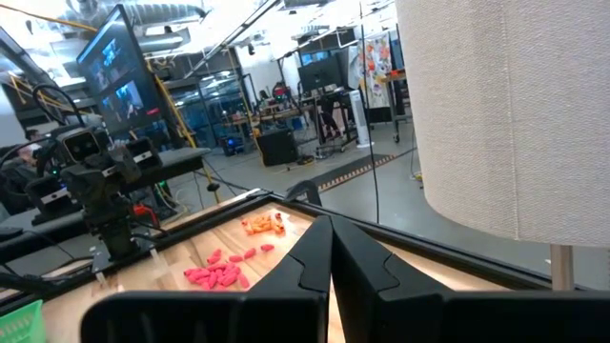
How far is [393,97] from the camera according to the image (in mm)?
4518

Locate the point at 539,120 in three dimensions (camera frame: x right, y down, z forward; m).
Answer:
(0.095, -0.021, 0.123)

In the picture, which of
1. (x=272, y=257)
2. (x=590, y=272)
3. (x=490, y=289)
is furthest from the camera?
(x=590, y=272)

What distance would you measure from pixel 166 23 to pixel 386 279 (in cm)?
508.5

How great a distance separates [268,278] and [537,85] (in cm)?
12.7

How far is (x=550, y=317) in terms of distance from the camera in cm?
3.6

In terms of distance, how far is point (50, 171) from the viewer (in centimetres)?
50.8

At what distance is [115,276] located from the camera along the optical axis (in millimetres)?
619

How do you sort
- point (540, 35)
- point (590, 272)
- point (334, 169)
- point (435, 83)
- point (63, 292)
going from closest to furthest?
point (540, 35) → point (435, 83) → point (63, 292) → point (590, 272) → point (334, 169)

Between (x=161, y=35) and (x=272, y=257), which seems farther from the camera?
(x=161, y=35)

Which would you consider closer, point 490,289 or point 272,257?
point 490,289

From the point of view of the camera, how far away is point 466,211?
16.6 centimetres

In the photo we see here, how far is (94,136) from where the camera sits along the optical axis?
517mm

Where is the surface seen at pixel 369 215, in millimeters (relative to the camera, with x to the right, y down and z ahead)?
(537, 343, 2500)

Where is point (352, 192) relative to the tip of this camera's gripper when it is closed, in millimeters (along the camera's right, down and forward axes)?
(479, 176, 2970)

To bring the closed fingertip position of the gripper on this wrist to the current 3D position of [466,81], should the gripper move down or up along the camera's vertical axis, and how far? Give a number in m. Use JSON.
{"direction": "up", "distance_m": 0.062}

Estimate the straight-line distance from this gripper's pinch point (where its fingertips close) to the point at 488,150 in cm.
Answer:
9.0

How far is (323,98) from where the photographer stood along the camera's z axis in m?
4.588

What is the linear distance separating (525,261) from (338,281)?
186.8 centimetres

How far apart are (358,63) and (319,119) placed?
3.848 feet

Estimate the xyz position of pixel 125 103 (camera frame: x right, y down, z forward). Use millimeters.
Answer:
(-684, -270, 1180)

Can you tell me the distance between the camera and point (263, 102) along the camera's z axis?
5113 millimetres

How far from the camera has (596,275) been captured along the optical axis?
1344mm

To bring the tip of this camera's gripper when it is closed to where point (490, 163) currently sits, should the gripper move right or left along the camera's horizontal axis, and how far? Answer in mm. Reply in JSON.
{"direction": "right", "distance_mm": 79}

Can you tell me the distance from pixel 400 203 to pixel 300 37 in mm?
3571

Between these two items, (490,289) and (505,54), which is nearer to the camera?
(505,54)

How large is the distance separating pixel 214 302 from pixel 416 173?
10.738 ft
